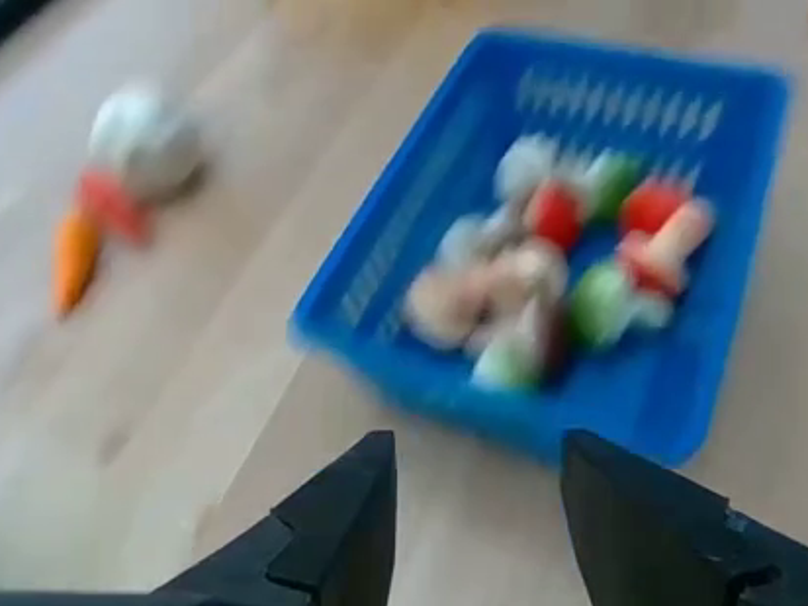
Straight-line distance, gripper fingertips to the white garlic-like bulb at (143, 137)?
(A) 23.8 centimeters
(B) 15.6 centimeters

(A)

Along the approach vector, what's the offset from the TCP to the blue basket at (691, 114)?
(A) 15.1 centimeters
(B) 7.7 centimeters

(A)

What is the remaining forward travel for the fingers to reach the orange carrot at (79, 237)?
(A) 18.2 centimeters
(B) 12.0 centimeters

(A)

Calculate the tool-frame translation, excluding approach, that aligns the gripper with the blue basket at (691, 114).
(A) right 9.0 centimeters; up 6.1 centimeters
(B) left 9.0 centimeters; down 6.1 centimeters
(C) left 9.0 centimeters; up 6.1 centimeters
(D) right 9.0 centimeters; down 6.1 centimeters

(A)

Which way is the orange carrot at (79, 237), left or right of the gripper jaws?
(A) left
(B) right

(A)

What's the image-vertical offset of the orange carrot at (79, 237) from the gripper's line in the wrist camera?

Up 1.1 centimeters.

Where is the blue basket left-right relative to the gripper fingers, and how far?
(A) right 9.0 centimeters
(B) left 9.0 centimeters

(A)

